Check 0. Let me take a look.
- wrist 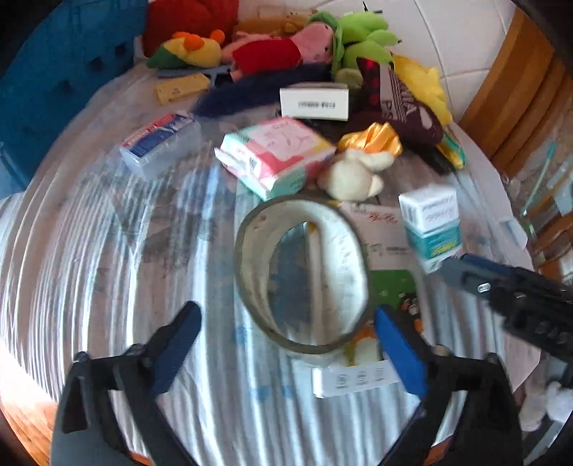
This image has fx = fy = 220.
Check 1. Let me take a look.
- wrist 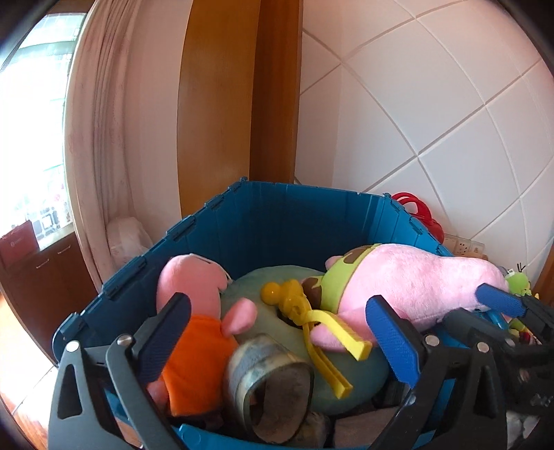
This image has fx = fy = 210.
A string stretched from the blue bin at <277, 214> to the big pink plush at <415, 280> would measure 456 mm.
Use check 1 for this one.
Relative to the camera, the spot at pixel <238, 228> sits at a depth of 488 mm.
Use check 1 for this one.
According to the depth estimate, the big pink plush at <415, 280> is 172 mm from the camera.
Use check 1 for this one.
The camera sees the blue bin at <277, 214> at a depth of 597 mm.
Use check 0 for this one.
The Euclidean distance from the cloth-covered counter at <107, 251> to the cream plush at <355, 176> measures 234 mm.
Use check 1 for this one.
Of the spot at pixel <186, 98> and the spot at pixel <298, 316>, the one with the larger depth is the spot at pixel <186, 98>.
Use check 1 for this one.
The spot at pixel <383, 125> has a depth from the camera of 583 mm.
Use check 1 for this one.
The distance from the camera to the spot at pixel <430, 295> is 160 mm.
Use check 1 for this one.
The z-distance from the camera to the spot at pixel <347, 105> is 593 mm.
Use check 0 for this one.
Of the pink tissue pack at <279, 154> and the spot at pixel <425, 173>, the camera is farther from the spot at pixel <425, 173>.
